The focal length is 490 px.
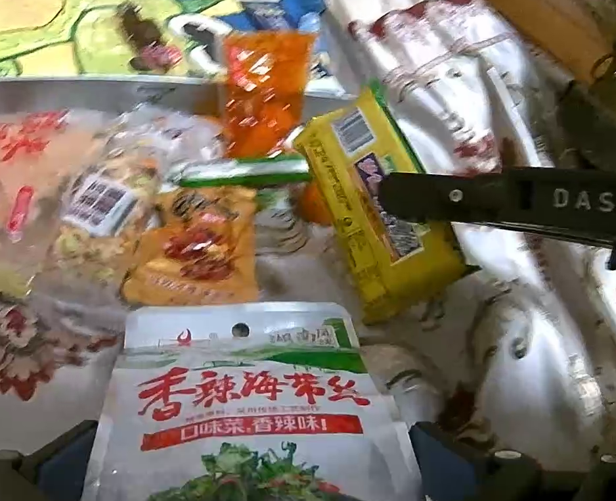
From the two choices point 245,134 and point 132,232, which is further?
point 245,134

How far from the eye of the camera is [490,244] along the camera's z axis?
33.1 cm

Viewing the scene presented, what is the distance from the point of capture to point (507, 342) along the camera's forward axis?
261mm

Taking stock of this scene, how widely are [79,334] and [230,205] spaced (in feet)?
0.394

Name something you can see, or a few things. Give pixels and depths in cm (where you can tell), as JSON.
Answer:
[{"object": "white seaweed snack pouch", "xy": [247, 400]}, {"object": "yellow pack", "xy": [379, 209]}, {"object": "orange packet", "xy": [201, 248], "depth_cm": 24.7}, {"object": "clear mixed-snack bag", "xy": [44, 196]}]

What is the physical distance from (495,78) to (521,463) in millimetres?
434

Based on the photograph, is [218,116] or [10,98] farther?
[218,116]

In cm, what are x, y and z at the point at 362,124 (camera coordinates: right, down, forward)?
(2.7, -6.0, 22.8)

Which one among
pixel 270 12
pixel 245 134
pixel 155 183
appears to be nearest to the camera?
pixel 155 183

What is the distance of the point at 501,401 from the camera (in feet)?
0.812

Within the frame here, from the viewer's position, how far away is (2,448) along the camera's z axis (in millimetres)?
135

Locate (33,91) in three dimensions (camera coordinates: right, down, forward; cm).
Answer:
(-16.7, -10.5, 25.8)

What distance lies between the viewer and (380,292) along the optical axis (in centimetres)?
19.4

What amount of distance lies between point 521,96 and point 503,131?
6.5 centimetres

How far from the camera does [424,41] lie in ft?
1.542

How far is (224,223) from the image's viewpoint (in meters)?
0.265

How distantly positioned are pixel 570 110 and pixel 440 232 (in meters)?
0.300

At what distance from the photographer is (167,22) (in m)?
0.373
